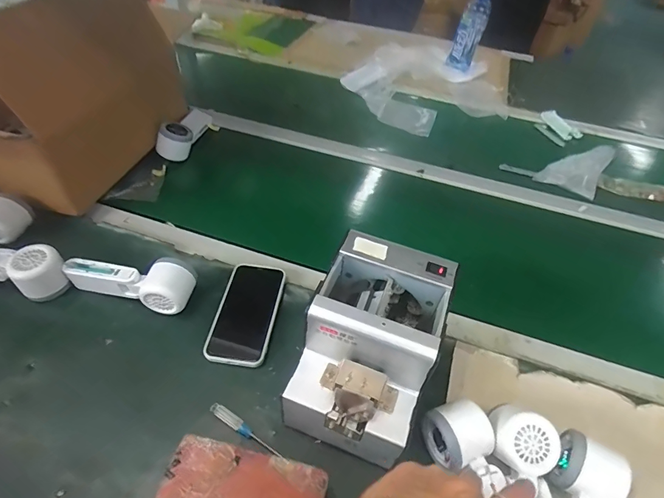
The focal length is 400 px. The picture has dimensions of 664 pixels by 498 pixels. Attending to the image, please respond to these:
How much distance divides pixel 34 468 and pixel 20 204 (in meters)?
0.362

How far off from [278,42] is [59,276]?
1.128 metres

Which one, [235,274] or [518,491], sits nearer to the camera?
[518,491]

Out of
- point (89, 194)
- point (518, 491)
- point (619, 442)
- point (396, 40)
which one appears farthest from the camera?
point (396, 40)

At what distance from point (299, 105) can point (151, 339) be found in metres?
1.330

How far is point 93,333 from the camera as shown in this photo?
501mm

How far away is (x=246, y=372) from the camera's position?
475mm

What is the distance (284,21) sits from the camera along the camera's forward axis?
1.366 metres

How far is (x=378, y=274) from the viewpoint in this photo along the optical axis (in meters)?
0.430

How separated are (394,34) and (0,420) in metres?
1.396

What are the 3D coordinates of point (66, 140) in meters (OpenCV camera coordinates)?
(-0.368, -0.150, 0.558)

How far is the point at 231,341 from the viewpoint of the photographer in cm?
49.1

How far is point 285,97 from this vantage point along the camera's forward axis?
1573 mm

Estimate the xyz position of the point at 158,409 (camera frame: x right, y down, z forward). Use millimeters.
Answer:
(-198, 184, 460)

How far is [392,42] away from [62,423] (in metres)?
1.297

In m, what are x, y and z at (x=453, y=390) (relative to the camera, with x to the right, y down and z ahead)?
(0.145, 0.169, 0.480)

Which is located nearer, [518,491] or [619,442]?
[518,491]

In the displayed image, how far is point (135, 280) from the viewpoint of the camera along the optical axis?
509 millimetres

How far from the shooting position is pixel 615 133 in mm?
963

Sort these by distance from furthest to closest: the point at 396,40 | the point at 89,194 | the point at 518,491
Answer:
1. the point at 396,40
2. the point at 89,194
3. the point at 518,491

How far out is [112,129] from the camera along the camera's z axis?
2.113ft

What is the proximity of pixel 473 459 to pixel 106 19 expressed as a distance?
2.170ft
